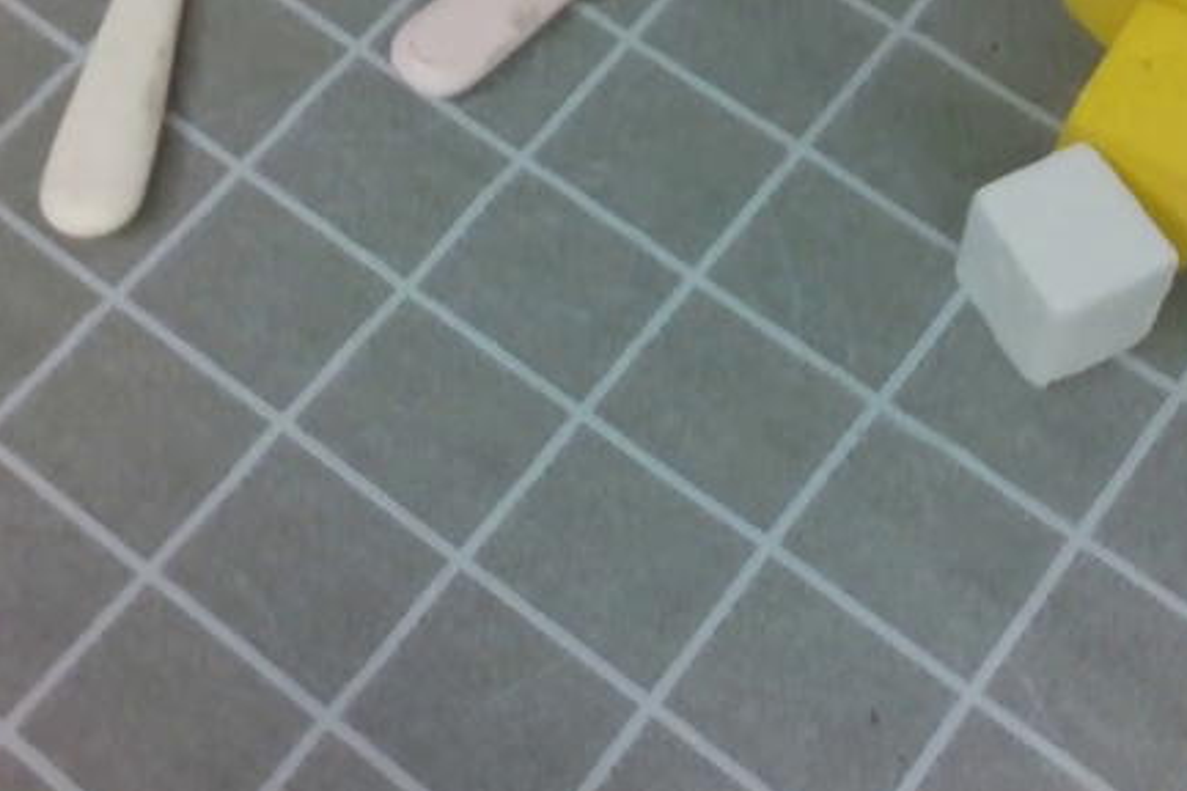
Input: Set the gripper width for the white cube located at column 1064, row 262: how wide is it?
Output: 4.1 centimetres
